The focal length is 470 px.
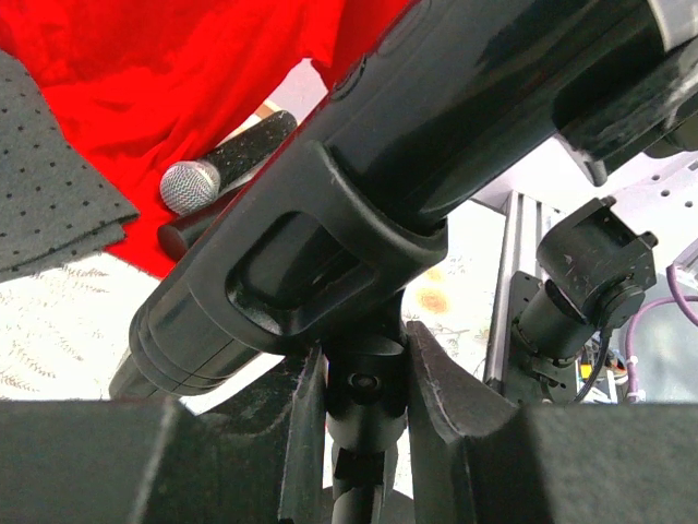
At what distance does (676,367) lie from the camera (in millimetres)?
490

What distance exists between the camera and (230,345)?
4.42 inches

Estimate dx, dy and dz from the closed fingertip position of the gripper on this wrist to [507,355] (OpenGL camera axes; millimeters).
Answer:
(140, -66, -276)

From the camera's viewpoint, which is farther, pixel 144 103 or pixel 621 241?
pixel 144 103

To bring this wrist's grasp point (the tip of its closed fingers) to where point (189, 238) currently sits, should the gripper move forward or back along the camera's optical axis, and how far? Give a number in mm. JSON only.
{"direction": "forward", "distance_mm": 246}

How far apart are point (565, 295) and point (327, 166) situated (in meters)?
0.361

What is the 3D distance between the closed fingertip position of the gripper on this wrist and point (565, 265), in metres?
0.282

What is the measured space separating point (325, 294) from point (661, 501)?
0.072 meters

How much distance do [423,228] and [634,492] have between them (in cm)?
6.3

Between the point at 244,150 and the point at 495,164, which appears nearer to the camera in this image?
the point at 495,164

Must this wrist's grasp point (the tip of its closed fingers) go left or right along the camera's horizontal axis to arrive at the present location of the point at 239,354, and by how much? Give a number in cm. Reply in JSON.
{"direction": "left", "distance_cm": 3.4}

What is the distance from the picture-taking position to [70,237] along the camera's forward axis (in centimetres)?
38.3

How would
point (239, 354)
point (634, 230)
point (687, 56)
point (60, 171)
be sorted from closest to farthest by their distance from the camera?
point (687, 56), point (239, 354), point (634, 230), point (60, 171)

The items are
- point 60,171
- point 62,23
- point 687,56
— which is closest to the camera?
point 687,56

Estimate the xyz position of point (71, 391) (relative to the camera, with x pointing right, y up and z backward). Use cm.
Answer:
(-17.9, -8.4, -31.2)

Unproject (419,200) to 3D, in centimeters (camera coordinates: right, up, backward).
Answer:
(1.3, 1.1, -8.3)

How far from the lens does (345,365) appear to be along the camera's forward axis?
0.111 metres

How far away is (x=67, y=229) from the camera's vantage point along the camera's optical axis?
38.4cm

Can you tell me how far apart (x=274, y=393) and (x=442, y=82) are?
0.200 ft

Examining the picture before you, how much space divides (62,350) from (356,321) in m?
0.309

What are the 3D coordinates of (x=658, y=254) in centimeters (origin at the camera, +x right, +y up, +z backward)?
(24.0, 0.6, -34.7)

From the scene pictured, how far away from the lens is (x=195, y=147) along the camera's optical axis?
473 mm

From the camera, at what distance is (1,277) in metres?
0.357

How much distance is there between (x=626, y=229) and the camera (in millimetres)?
350

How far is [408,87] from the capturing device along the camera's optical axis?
0.075m

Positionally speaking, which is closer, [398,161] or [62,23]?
[398,161]
